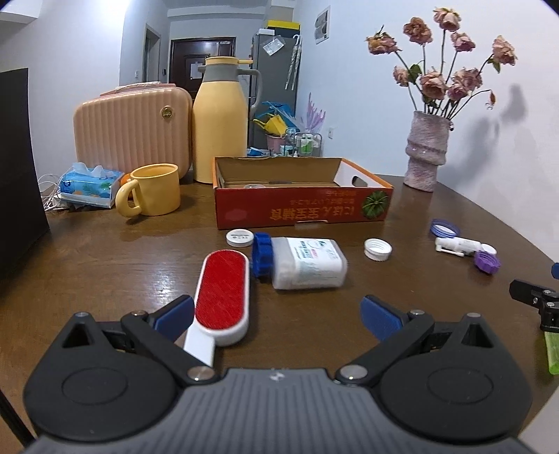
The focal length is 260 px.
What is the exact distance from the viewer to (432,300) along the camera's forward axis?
293mm

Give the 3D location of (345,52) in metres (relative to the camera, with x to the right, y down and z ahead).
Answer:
(0.497, -1.332, 1.547)

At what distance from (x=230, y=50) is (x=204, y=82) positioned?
4.462 m

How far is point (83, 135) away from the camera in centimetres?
46.8

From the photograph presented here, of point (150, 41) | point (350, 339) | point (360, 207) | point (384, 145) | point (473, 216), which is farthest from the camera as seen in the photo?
point (150, 41)

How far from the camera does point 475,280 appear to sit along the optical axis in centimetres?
32.9

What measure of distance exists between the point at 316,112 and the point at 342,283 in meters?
2.298

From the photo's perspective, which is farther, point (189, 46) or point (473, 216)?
point (189, 46)

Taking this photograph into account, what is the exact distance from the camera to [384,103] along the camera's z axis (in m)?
1.229

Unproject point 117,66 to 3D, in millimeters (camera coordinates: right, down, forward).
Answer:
(-1651, -1712, 1896)

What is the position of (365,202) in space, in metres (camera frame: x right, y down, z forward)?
(0.160, -0.056, 0.457)

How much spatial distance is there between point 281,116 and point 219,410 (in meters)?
2.853

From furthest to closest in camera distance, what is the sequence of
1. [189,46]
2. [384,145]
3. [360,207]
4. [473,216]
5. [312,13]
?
1. [189,46]
2. [312,13]
3. [384,145]
4. [473,216]
5. [360,207]

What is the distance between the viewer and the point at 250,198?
40.0 cm

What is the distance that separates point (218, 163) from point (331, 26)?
203.2cm

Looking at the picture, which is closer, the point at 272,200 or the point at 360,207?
the point at 272,200

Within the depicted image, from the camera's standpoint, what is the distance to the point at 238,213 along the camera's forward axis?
0.410 metres

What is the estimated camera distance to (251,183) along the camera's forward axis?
2.035ft

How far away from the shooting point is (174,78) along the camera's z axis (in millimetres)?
3853

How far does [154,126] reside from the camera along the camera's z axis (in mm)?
513

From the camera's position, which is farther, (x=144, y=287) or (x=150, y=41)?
(x=150, y=41)

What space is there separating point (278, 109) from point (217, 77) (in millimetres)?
2249

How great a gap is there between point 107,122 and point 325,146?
1.875 m
